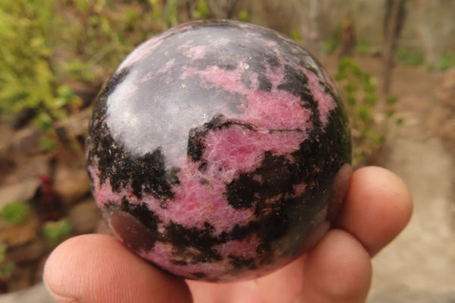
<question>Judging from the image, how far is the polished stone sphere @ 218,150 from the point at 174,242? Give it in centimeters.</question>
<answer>2.2</answer>
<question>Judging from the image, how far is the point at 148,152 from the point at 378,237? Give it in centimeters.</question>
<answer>6.0</answer>
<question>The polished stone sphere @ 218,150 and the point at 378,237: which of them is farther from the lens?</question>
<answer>point at 378,237</answer>
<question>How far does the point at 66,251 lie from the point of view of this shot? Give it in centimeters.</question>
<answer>12.0</answer>
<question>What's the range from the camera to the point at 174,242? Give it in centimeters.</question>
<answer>11.4</answer>
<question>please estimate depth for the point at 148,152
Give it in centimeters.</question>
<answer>11.1</answer>
